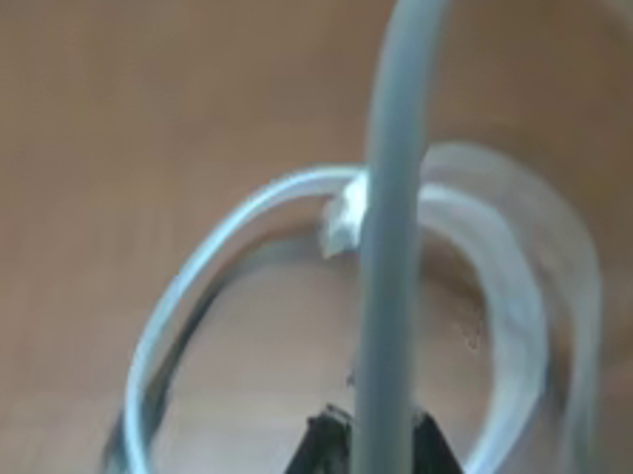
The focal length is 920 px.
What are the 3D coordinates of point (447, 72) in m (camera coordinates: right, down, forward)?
(0.053, -0.066, 0.363)

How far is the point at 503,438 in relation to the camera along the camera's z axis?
36.7cm

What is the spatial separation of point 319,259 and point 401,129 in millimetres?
62

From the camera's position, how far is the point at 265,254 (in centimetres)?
37.4

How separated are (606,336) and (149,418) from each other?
186mm

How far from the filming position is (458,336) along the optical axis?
0.367 metres

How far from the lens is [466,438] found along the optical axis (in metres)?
0.369

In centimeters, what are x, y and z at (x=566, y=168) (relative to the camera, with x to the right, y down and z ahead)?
(9.9, -2.7, 36.0)

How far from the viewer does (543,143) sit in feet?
1.184

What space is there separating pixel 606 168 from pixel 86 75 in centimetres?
21.3

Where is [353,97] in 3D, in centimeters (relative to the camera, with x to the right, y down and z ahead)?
(1.5, -5.6, 36.8)

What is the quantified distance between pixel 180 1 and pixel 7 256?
0.127 metres

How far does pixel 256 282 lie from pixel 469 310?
0.086m

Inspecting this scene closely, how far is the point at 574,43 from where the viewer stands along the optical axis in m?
0.358

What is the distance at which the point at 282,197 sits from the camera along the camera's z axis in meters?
0.372

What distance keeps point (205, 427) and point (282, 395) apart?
34 millimetres

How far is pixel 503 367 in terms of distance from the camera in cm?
36.6

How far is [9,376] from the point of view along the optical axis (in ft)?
1.269
